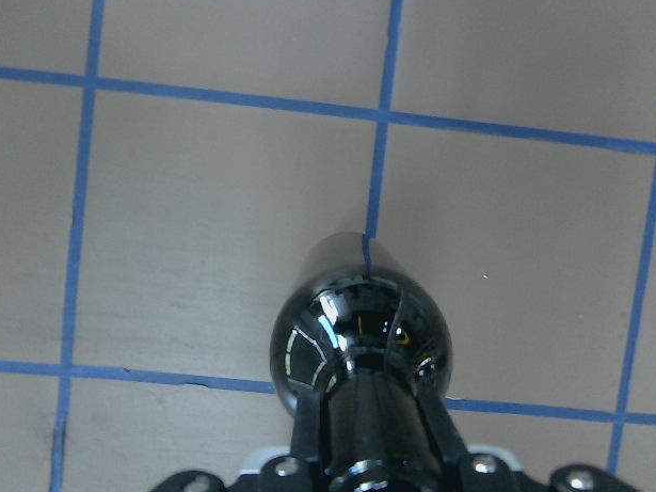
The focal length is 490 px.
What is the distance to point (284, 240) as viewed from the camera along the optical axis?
0.41m

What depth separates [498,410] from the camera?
1.415ft

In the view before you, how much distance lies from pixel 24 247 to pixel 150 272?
0.11 m

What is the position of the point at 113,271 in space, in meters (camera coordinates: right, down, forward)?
(-0.178, 0.021, 0.412)

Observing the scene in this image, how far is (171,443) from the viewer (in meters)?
0.42

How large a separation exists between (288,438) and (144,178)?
25.1 centimetres

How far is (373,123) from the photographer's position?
41.2 centimetres

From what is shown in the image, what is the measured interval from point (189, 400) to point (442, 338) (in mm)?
296

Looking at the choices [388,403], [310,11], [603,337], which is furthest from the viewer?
[603,337]

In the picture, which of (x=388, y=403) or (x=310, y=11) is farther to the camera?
(x=310, y=11)

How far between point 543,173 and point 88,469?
46.4 cm

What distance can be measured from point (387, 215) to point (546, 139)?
0.493ft

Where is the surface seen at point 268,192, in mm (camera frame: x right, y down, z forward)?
(-50, -45, 412)

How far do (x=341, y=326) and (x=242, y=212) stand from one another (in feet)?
0.82

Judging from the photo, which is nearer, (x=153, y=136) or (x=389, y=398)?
(x=389, y=398)

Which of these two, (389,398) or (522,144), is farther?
(522,144)

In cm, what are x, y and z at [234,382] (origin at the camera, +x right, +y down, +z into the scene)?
(-8.0, 11.6, 42.2)

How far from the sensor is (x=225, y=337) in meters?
0.42

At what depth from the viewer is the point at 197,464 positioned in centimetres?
42.5

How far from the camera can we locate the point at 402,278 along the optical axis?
0.20m

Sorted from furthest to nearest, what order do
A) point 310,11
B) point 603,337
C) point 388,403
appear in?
point 603,337 → point 310,11 → point 388,403

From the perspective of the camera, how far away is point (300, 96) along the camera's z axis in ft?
1.34

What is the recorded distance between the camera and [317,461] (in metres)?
0.12
